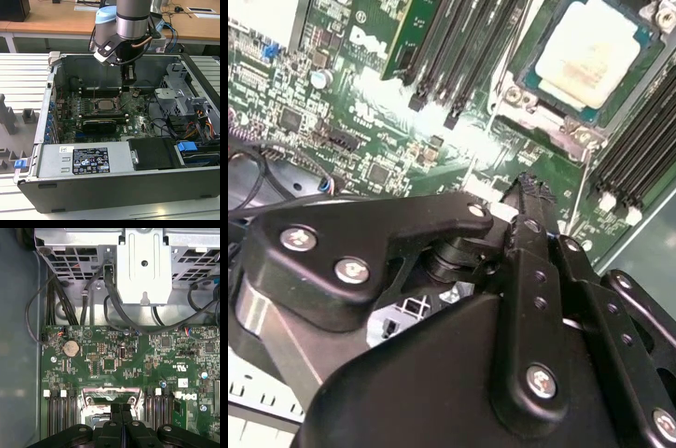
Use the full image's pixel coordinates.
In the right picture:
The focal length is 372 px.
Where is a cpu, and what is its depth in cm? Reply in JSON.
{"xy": [593, 51], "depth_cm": 18.7}
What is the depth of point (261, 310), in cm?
6.7
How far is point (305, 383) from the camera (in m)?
0.061
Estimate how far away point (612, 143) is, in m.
0.220
